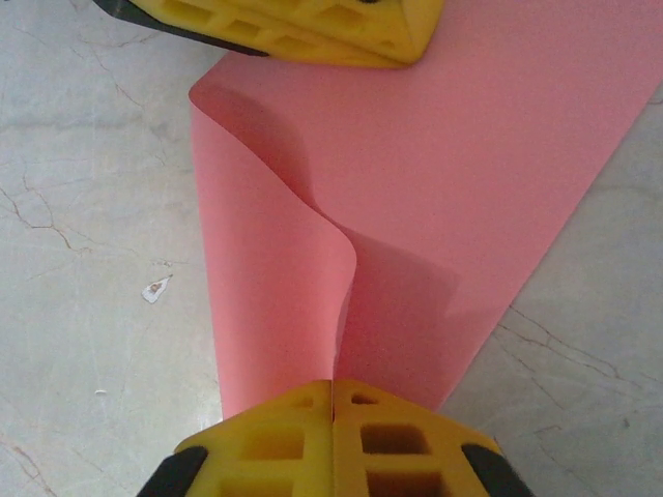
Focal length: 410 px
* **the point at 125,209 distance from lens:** 12.4 centimeters.
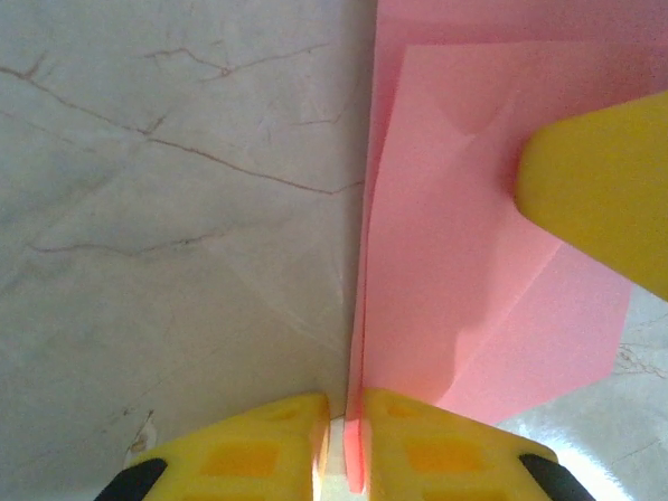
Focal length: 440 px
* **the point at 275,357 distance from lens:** 8.3 centimeters.
